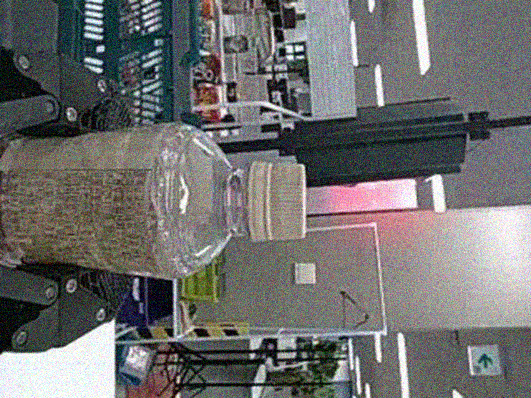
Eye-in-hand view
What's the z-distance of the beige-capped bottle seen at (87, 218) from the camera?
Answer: Depth: 0.12 meters.
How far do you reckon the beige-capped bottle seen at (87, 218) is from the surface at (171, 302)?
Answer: About 2.12 meters, straight-line.
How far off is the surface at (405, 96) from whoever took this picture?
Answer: 4.82 meters, roughly.
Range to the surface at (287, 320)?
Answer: Looks like 2.15 meters.
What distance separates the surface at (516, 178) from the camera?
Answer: 2.55 meters from the camera.
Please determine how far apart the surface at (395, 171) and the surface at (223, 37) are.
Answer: I'd say 0.91 meters.
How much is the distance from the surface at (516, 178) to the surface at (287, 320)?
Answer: I get 1.91 meters.
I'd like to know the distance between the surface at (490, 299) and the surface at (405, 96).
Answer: Estimated: 3.46 meters.
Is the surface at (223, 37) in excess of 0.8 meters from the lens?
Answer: yes
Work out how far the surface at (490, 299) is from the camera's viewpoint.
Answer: 2.02 meters or so.
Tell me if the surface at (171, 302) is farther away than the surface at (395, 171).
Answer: yes
